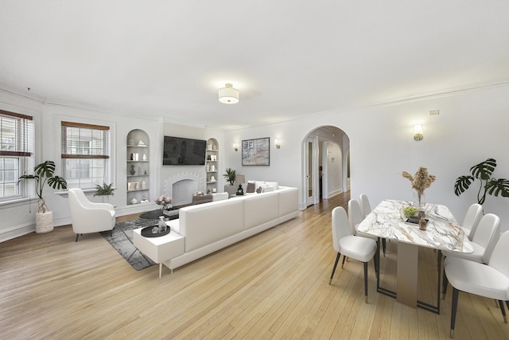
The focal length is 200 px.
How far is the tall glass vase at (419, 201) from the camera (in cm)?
254.1
